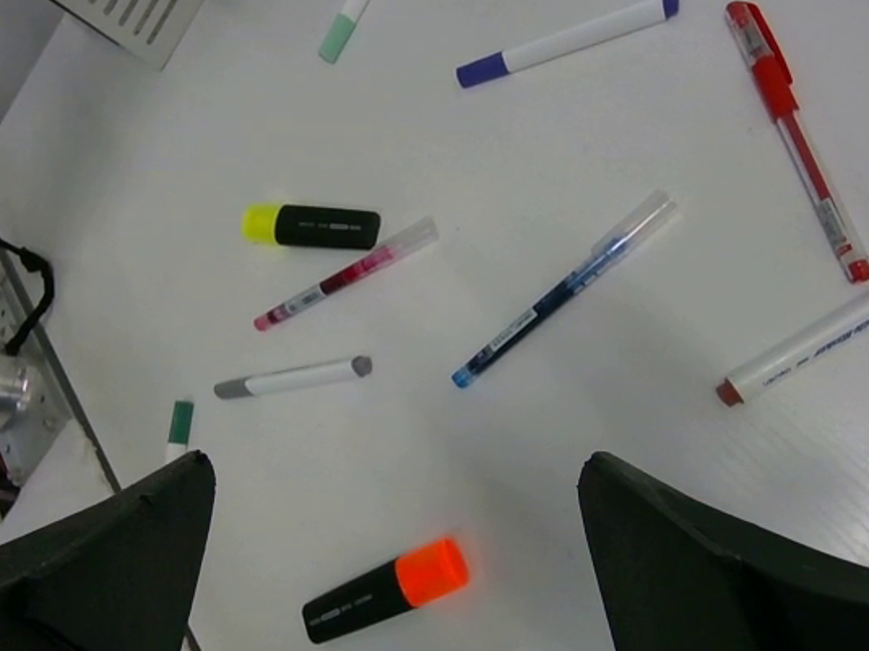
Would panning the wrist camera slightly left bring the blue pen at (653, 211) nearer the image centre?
no
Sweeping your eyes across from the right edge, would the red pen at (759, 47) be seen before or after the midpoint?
before
